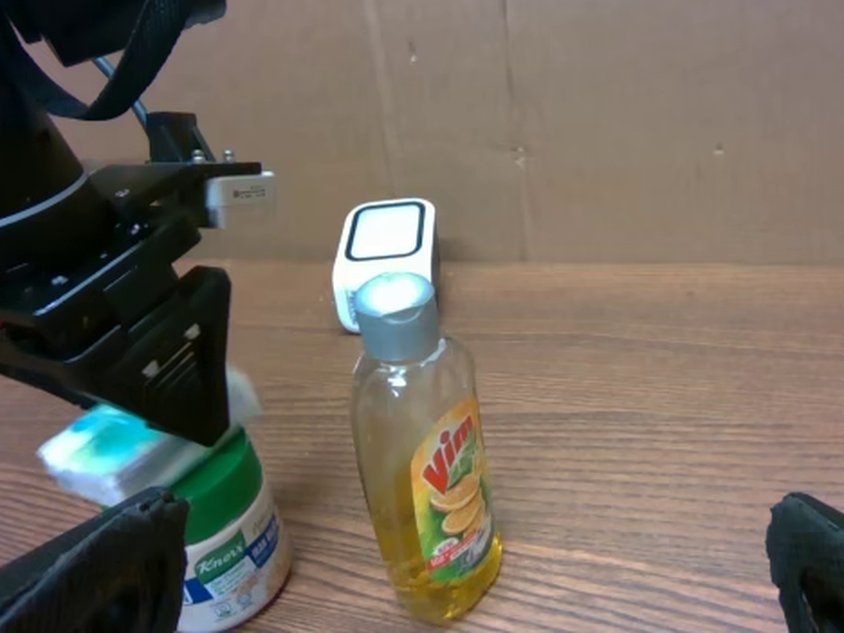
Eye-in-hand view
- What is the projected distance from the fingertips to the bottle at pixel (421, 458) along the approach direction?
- about 4.4in
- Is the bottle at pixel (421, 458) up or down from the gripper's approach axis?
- down
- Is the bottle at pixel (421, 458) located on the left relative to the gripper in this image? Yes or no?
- yes
